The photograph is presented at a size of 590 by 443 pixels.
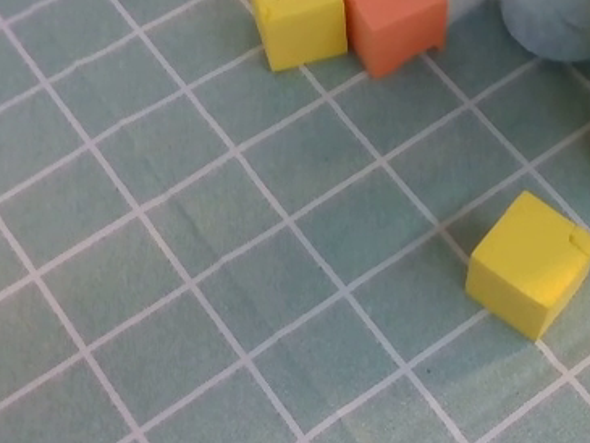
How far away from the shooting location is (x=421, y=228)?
1.322ft

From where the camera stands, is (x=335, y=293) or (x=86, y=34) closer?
(x=335, y=293)

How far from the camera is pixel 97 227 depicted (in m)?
0.416

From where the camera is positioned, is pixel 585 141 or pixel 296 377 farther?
pixel 585 141

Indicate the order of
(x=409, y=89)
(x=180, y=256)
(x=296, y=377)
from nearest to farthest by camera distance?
(x=296, y=377) → (x=180, y=256) → (x=409, y=89)

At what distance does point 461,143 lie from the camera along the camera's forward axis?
42.0 centimetres

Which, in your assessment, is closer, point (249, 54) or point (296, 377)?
point (296, 377)

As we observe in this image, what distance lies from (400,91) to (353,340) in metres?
0.118

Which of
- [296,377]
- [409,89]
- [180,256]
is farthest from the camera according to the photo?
[409,89]

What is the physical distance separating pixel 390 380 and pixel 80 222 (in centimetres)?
14.5

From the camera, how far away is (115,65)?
17.81 inches

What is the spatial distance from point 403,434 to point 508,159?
0.128 metres

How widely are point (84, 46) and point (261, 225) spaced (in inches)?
4.88

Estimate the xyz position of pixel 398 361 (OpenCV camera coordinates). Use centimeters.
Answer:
(4.0, 5.4, 37.8)

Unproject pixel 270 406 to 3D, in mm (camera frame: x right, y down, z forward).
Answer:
(-9, 70, 374)

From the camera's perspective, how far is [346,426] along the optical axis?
1.209ft

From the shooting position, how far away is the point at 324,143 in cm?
42.5

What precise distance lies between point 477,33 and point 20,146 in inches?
8.16

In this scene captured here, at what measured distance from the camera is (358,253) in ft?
1.313

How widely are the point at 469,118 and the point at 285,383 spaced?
0.465 ft

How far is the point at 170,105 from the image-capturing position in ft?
1.445

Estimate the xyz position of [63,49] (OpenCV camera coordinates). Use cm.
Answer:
(-10.3, -7.7, 45.9)

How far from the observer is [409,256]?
39.8cm
